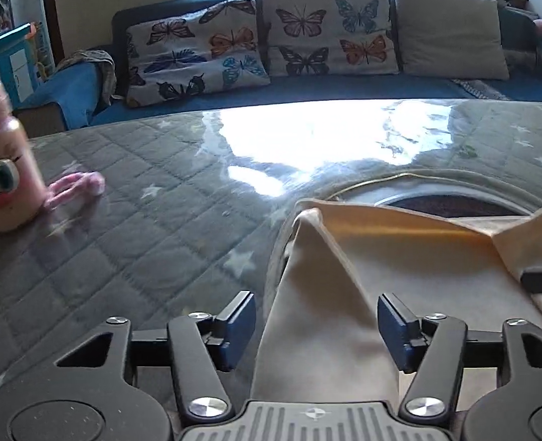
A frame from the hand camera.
> How far does the surface at (239,197) lie from the point of view of this shot?
a) 69.5 centimeters
b) 34.4 centimeters
c) 8.4 centimeters
d) 17.0 centimeters
b
> distance camera the surface at (139,92)
a) 138.8 centimeters
b) 98.7 centimeters
a
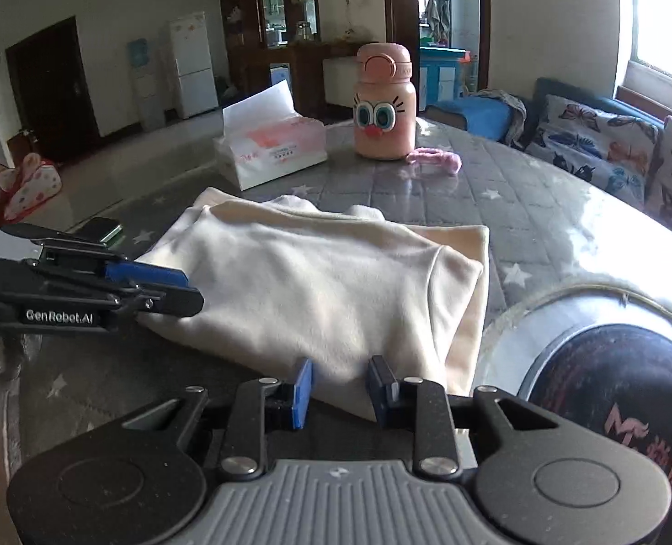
> How far does the surface at (149,93) lie from the point of view of this shot?
a) 355.1 centimeters
b) 1208.9 centimeters
c) 655.1 centimeters
d) 2230.6 centimeters
a
> distance camera the surface at (182,186)
a) 21.6 centimeters
b) 78.4 centimeters
c) 41.2 centimeters
d) 149.2 centimeters
c
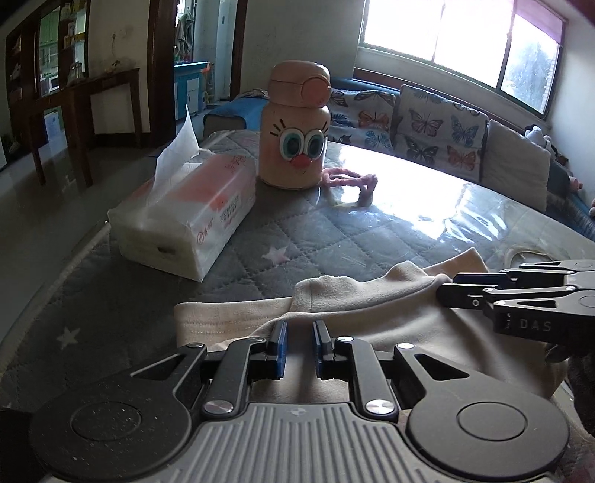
> How far does the surface at (371,235) lie from the point of view of this shot?
a) 27.8 centimeters
b) 46.4 centimeters
a
> distance camera the surface at (362,372)
a) 3.7 centimeters
b) 7.8 centimeters
b
